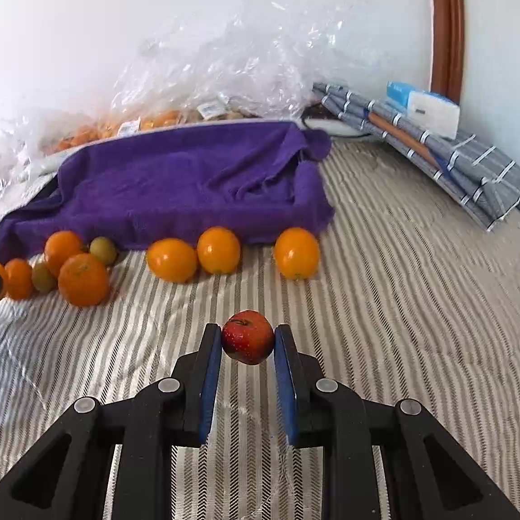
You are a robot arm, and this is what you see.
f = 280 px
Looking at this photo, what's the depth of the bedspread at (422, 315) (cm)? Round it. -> 16 cm.
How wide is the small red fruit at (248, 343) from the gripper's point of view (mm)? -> 22 mm.
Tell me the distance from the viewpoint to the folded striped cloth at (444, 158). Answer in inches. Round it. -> 9 in.
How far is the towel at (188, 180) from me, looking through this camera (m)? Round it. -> 0.29 m.
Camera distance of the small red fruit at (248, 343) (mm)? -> 105 mm.
